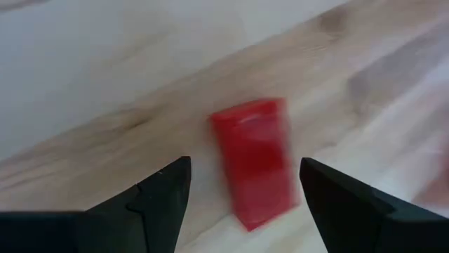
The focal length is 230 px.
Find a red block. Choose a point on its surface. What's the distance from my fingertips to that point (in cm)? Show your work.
Where the fingertips would meet: pixel (247, 166), depth ≈ 10.9 cm
Red block: pixel (250, 125), depth ≈ 11.2 cm
Ahead = object depth - fingertip depth = 11.2 - 10.9 = 0.3 cm
Right of the fingertips ≈ 0.2 cm
Down from the fingertips ≈ -1.9 cm
Total distance = √(ahead² + right² + down²) = √(0.3² + 0.2² + (-1.9)²) = 1.9 cm
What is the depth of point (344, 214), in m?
0.073
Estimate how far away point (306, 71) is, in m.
0.139
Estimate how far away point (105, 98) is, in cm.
9.7
